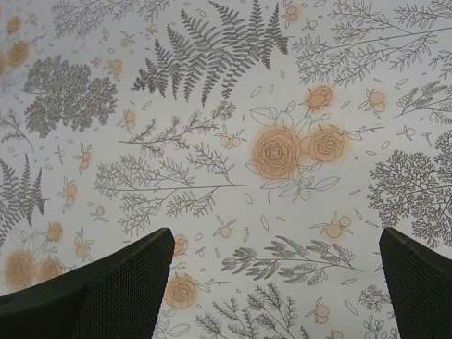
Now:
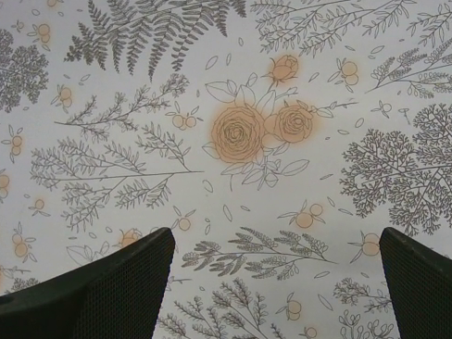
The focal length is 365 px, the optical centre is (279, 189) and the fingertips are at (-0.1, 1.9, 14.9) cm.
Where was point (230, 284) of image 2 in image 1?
[264, 287]
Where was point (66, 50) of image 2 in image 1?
[133, 81]
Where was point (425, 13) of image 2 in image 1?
[445, 51]
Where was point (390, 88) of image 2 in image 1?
[413, 115]
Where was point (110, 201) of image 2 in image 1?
[161, 210]
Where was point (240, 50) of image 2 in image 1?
[281, 81]
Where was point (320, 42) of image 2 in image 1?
[351, 75]
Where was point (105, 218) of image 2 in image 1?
[156, 224]
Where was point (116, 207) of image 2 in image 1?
[166, 215]
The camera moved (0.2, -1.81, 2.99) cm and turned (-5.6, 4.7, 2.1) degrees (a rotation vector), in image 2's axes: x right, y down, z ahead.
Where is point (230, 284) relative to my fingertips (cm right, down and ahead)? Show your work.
Same point in image 1: (264, 287)
Lens distortion: small
Without the rotation = (264, 287) rotated by (5.6, -4.7, -2.1) degrees = (237, 251)
Shift in y = 251 - 284 = -33 px
Pixels from centre = 251 - 189 = 62 px
Depth = (focal length * move down - pixels from centre * move ahead) / shift = (365 * (-1.81) - 62 * 2.99) / (-33) = (-660.65 - 185.38) / (-33) = -846.03 / (-33) = 25.6 cm
Right of the camera = (x - centre x) * depth / focal length = (230 - 279) * 25.6 / 365 = -3.4 cm
Down from the camera = (y - centre y) * depth / focal length = (284 - 189) * 25.6 / 365 = 6.7 cm
Offset = (right, down, depth) - fingertips = (-3.4, 6.7, 25.6) - (-0.1, 1.9, 14.9) = (-3.3, 4.8, 10.7) cm
Between the fingers? no
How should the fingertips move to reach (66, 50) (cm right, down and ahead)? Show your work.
Same point in image 1: (133, 81)
Lens distortion: small, but the point shifts too little to triangulate reliably
Depth ≈ 29.5 cm
Right of the camera ≈ -17.4 cm
Down from the camera ≈ -11.4 cm
Offset = (right, down, depth) - fingertips = (-17.4, -11.4, 29.5) - (-0.1, 1.9, 14.9) = (-17.3, -13.3, 14.6) cm
Between the fingers? no
